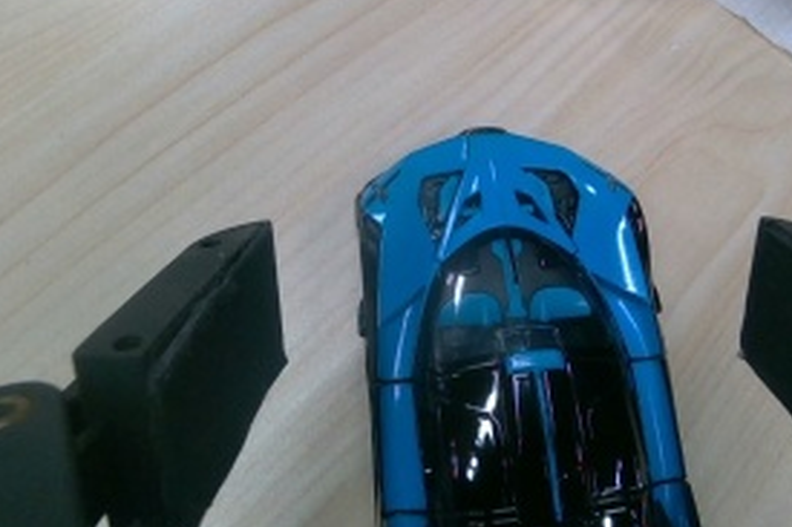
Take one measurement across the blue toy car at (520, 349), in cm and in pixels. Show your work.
Physical size ≈ 6.4 cm
Edges: (367, 365), (659, 336)
Size in the image = sqrt((659 - 367)^2 + (365 - 336)^2) = 293 px
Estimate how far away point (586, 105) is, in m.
0.185
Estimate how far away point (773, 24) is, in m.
0.203
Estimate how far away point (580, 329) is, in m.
0.134
